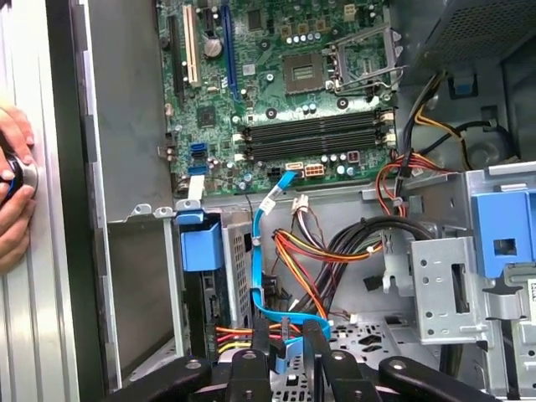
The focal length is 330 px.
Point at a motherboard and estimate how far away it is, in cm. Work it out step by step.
Pixel: (280, 85)
Edge pixels: (165, 98), (393, 94)
Span in pixels = sqrt((393 - 165)^2 + (98 - 94)^2) = 228 px
True span ≈ 24.6 cm
Depth = focal length * true span / span in pixels = 330 * 24.6 / 228 = 35.6 cm
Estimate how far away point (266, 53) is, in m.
0.354
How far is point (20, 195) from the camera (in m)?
0.397
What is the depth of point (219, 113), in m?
0.362
